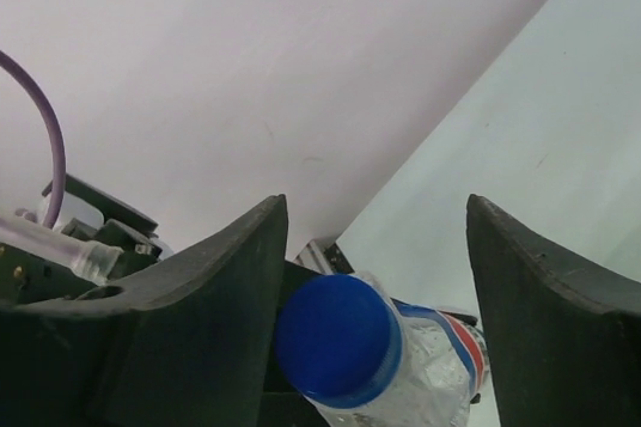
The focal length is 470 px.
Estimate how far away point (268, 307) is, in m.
0.123
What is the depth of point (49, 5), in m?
0.605
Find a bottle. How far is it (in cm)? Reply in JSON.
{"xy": [389, 368], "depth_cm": 12.1}
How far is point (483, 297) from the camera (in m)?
0.123
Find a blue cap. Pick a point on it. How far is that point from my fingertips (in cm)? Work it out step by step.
Where the fingertips would meet: pixel (375, 206), depth: about 14.9 cm
Blue cap: pixel (339, 342), depth: about 11.7 cm
Forward = object depth - fingertip depth = 11.7 - 14.9 = -3.2 cm
Right of the fingertips: about -0.9 cm
Down from the fingertips: about 3.1 cm
Total distance = sqrt(forward^2 + right^2 + down^2) = sqrt((-3.2)^2 + (-0.9)^2 + 3.1^2) = 4.5 cm
